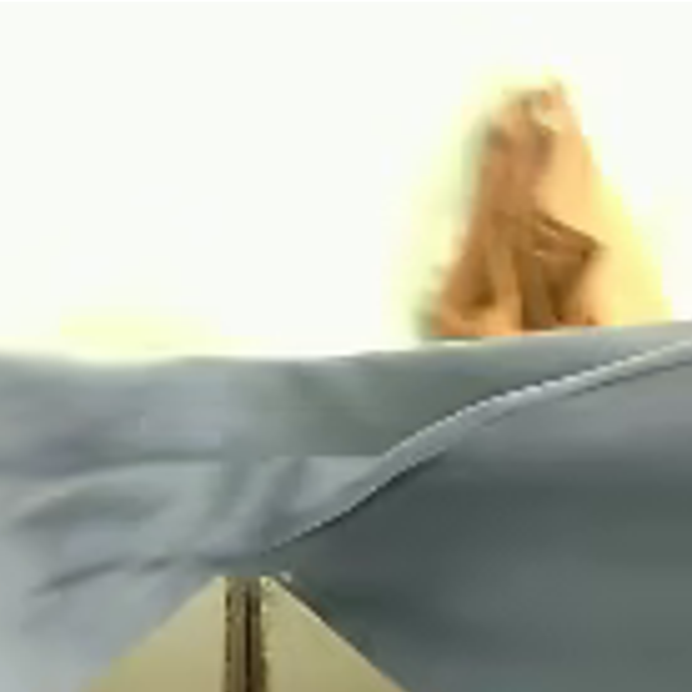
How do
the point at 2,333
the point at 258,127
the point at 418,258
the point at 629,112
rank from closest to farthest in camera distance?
the point at 2,333, the point at 258,127, the point at 418,258, the point at 629,112

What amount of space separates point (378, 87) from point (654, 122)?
33.0 cm

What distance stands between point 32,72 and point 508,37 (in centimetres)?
33.6

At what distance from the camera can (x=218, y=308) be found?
1.528 feet

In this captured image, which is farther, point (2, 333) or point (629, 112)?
point (629, 112)

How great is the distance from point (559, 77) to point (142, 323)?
0.331 metres

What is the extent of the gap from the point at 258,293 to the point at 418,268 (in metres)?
0.122

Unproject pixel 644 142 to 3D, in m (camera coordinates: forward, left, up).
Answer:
(0.814, -0.194, 0.132)

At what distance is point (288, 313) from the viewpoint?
1.647 ft

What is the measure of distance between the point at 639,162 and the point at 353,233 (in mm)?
330

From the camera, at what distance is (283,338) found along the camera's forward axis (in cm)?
49.8

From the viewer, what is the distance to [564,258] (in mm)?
610

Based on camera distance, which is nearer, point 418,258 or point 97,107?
point 97,107

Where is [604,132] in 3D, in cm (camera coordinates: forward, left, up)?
(75.2, -15.5, 12.8)

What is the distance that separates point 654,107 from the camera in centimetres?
82.6

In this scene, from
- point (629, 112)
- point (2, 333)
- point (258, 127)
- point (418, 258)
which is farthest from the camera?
point (629, 112)

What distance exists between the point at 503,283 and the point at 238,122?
18.1 cm

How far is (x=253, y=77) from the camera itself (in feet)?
1.588

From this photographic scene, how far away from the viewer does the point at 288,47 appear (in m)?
0.503

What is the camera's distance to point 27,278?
1.275 feet

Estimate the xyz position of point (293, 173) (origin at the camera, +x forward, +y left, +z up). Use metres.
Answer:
(0.505, 0.022, 0.071)

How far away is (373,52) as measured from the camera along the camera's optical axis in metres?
0.555

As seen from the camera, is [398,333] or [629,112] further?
[629,112]
